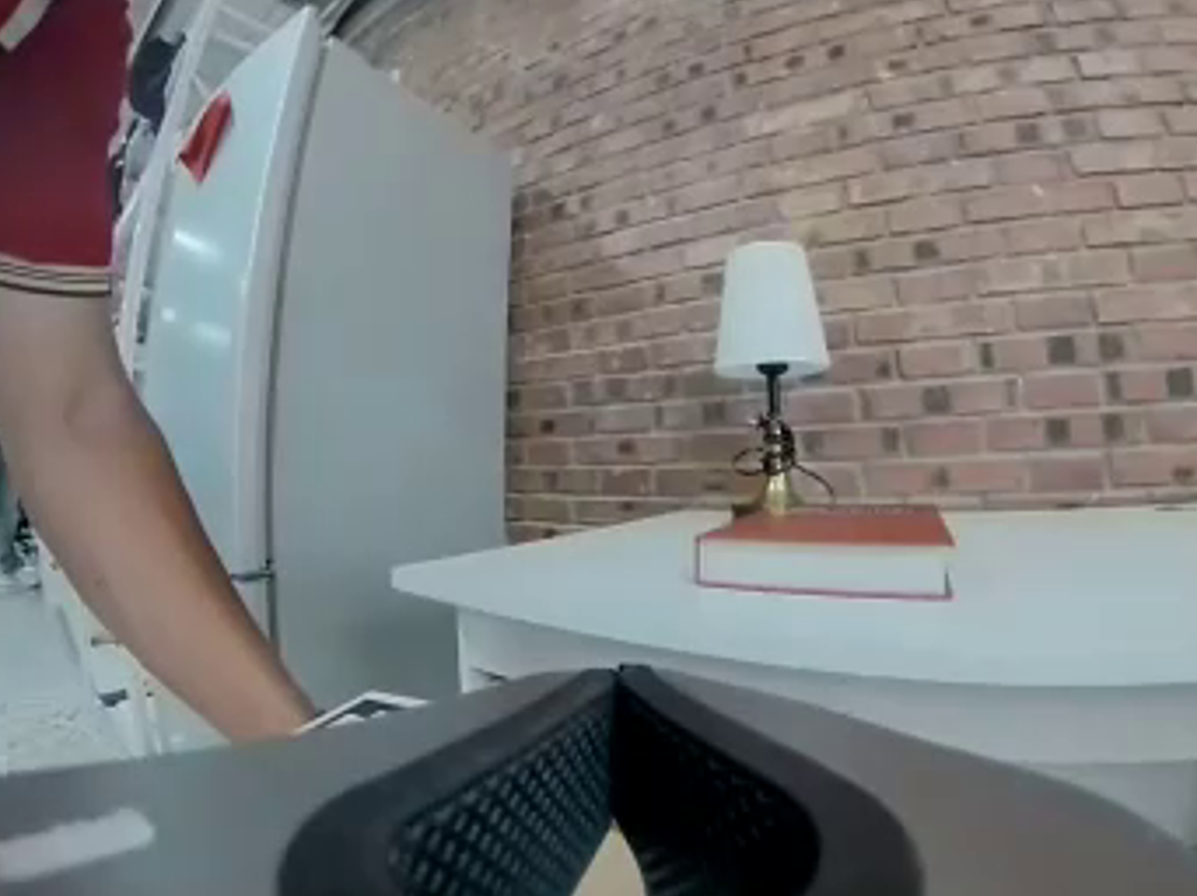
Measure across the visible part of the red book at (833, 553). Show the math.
Real span: about 16.5 cm
Edges: (698, 553), (950, 553)
Apparent span = 950 - 698 = 252 px
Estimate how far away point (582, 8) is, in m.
1.155
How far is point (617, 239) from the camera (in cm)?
105.2
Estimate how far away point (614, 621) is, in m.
0.297
